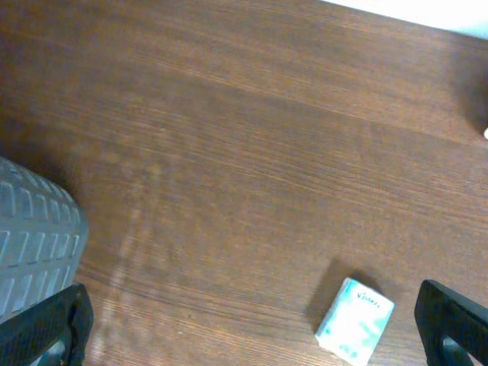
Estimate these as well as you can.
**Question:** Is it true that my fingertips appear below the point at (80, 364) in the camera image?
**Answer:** No

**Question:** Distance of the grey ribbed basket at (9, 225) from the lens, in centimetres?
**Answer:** Approx. 22.4 cm

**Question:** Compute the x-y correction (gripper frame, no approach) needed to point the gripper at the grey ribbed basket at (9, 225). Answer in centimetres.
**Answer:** 16.9 cm to the left, 5.2 cm down

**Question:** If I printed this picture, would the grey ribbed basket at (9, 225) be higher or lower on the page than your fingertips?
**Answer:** Higher

